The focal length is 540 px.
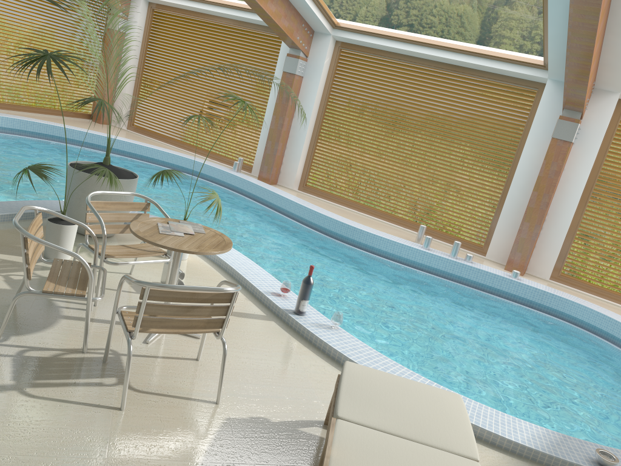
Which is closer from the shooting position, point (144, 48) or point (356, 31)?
point (356, 31)

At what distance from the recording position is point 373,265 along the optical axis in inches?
313

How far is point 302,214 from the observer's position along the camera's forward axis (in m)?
9.24

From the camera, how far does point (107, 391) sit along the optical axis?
2.99m

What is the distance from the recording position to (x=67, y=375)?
119 inches

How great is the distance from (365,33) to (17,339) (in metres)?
8.27

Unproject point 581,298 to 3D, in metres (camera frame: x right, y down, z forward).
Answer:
(3.93, 0.95, 7.80)

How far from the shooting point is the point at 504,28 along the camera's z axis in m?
16.6

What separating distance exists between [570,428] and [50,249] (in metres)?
4.63

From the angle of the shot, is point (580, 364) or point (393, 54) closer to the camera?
point (580, 364)

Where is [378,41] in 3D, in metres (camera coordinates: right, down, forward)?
(1.22, -3.46, 9.73)

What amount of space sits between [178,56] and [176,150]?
240cm

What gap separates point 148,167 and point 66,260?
7.32 m

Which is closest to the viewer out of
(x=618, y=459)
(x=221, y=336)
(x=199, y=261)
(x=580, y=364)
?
(x=221, y=336)

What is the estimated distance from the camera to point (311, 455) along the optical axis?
2.91 meters

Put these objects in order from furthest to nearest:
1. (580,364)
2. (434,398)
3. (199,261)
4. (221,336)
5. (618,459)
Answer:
(580,364) > (199,261) > (618,459) > (221,336) > (434,398)

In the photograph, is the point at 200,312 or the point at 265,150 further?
the point at 265,150

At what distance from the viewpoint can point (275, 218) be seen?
9.27m

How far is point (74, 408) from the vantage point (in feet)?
9.15

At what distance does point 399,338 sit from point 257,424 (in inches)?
107

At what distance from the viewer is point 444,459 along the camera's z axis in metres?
2.42

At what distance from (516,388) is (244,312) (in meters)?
2.68

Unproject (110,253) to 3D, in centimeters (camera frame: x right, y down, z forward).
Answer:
(-148, 15, 398)
